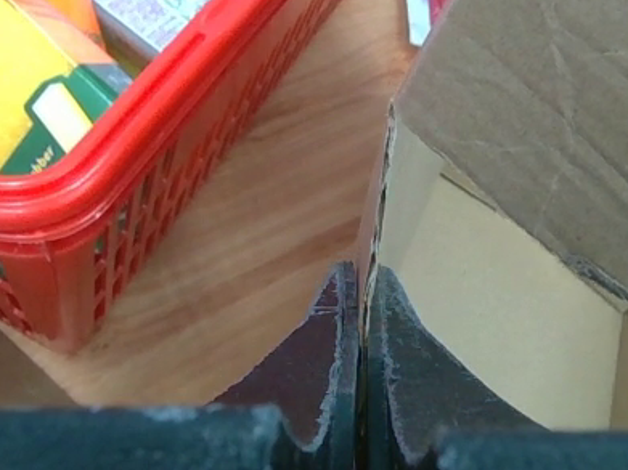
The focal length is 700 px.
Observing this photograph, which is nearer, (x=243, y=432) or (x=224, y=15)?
(x=243, y=432)

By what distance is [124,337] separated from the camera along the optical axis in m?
0.39

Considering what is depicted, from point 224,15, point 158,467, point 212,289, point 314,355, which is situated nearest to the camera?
point 158,467

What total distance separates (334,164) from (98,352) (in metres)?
0.19

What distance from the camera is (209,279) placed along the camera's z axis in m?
0.42

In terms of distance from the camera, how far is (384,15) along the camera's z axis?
550mm

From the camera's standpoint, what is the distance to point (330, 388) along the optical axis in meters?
0.08

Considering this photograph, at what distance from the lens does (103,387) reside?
0.38 meters

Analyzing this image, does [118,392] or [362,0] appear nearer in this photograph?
[118,392]

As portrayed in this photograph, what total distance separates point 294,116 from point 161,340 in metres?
0.18

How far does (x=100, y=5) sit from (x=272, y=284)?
18.3cm

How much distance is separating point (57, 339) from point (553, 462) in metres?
0.34

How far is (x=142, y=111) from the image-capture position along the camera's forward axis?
0.571 feet

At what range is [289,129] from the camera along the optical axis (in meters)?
0.48

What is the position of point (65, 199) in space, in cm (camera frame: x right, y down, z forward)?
(-5.6, -0.8, 16.2)

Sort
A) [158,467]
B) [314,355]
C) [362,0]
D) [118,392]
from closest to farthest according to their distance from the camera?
[158,467]
[314,355]
[118,392]
[362,0]

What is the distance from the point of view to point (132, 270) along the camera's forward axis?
0.38m

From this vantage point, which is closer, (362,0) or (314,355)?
(314,355)

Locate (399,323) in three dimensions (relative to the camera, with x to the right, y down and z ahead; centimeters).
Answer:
(1.3, 1.4, 10.8)

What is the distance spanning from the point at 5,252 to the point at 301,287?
26.5 centimetres

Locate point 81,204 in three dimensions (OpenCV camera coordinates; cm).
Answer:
(-5.3, -0.7, 16.4)

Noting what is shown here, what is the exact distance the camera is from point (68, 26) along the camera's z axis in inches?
10.35
